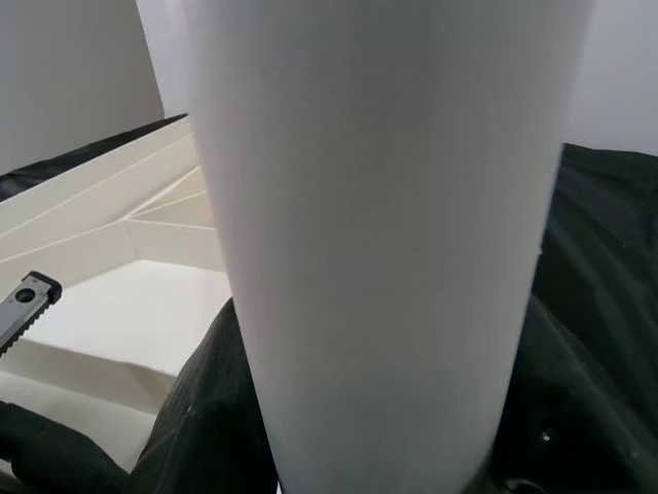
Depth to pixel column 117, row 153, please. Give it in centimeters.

Maybe 44.7 cm.

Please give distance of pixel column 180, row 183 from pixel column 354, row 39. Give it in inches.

Roughly 17.4 in in a straight line.

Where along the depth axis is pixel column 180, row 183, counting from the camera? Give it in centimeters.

About 44.6 cm.

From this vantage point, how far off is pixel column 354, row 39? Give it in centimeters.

I'd estimate 4.0 cm.

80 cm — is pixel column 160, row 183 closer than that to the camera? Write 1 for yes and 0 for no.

1

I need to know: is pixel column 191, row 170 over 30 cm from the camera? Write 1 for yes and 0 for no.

1

